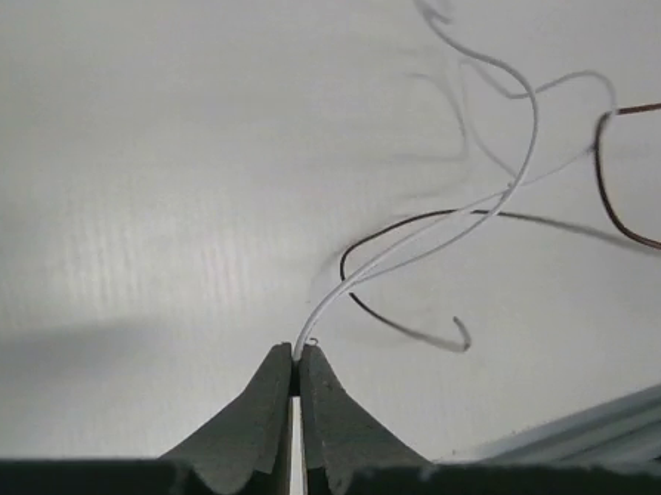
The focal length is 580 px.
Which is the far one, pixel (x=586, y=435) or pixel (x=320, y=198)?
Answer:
Pixel (x=586, y=435).
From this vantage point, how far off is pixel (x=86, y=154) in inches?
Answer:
Approximately 8.7 in.
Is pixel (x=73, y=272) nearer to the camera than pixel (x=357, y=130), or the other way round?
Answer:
Pixel (x=73, y=272).
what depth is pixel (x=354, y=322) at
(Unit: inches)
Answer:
Approximately 11.0 in.
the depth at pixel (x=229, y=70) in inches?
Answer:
Approximately 9.9 in.
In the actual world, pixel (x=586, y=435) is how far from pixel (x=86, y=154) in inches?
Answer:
Approximately 13.1 in.
